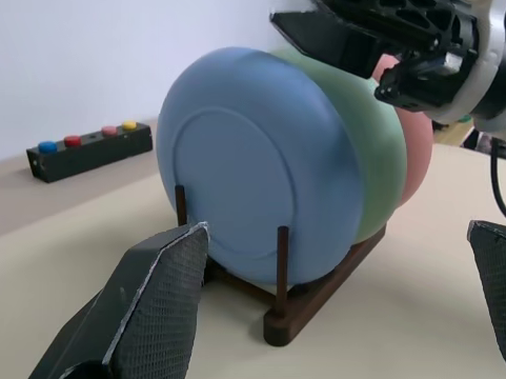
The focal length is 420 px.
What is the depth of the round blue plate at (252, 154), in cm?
29.8
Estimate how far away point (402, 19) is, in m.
0.196
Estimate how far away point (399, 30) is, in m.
0.199
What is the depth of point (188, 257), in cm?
8.9
